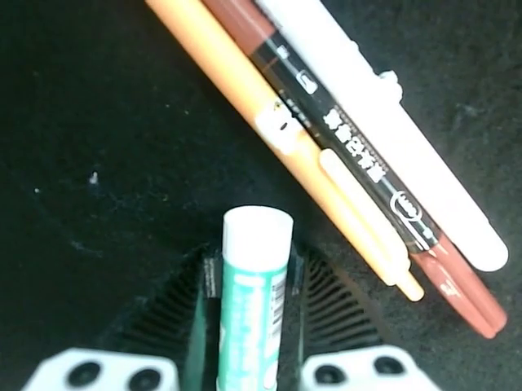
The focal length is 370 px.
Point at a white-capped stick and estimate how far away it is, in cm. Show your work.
Pixel: (252, 317)
Edge pixels: (222, 297), (284, 300)
Size in pixels = √((284 − 222)² + (300 − 297)²) = 62 px
True size ≈ 2.0 cm
Distance from the camera = focal length × true size / size in pixels = 370 × 2.0 / 62 = 11.9 cm
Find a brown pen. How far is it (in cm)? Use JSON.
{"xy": [351, 146], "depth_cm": 10.5}
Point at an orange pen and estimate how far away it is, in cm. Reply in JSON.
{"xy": [216, 77], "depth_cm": 10.0}
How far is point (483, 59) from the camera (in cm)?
10.9
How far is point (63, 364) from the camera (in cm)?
7.3
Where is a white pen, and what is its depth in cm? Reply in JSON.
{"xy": [408, 155], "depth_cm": 10.5}
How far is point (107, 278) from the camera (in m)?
0.136
